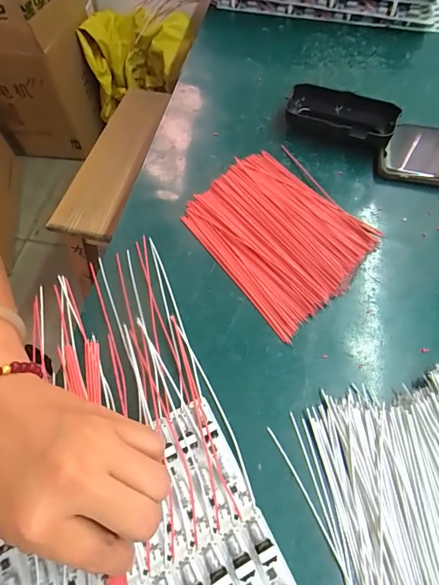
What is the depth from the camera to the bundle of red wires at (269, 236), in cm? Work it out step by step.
Edges: (222, 174), (339, 295)
Physical span across the line of sight ≈ 14.6 cm
Apparent span = √((339 - 222)² + (295 - 174)²) = 168 px
Focal length ≈ 380 px
Depth = focal length · physical span / apparent span = 380 · 14.6 / 168 = 33.0 cm
